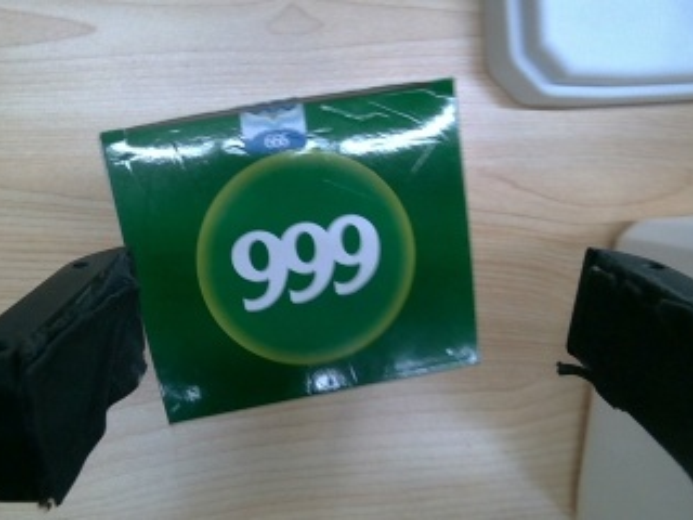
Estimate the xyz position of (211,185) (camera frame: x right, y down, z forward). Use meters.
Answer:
(-0.032, -0.017, 0.107)

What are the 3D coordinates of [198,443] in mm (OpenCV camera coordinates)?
(-64, 79, 198)

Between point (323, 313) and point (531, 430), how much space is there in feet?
0.51

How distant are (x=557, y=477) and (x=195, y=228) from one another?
21.5cm

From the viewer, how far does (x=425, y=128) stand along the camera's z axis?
11.4 centimetres

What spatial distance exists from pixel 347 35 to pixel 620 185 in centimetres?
13.2

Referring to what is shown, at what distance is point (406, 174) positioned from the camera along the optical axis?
0.12m

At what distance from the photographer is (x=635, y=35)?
172 millimetres

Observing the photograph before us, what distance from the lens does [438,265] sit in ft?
0.40

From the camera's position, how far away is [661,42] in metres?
0.17

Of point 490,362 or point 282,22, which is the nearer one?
point 282,22

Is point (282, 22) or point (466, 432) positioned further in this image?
point (466, 432)

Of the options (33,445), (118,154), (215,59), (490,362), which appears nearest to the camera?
(33,445)

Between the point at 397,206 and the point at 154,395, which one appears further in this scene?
the point at 154,395

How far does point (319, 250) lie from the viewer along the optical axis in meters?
0.11

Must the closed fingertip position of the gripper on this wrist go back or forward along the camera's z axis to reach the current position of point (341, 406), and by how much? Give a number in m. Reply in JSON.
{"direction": "forward", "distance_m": 0.093}

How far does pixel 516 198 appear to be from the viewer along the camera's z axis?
0.665 feet

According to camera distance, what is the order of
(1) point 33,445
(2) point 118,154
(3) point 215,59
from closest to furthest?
(1) point 33,445, (2) point 118,154, (3) point 215,59

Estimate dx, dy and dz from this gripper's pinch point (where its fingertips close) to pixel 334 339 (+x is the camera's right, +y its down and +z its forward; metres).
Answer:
(-0.003, 0.012, 0.005)

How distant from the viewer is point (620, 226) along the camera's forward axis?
8.40 inches

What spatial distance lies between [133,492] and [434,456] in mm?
135

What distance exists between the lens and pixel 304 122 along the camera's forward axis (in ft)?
0.35

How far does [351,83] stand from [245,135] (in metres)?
0.09

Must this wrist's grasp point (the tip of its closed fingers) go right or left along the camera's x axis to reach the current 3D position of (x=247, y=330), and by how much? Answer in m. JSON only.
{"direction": "left", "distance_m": 0.025}

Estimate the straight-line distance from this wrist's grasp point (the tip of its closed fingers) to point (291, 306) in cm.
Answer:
1.4

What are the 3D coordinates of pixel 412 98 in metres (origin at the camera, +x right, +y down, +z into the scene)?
(0.015, -0.038, 0.112)

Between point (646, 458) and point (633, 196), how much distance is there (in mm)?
107
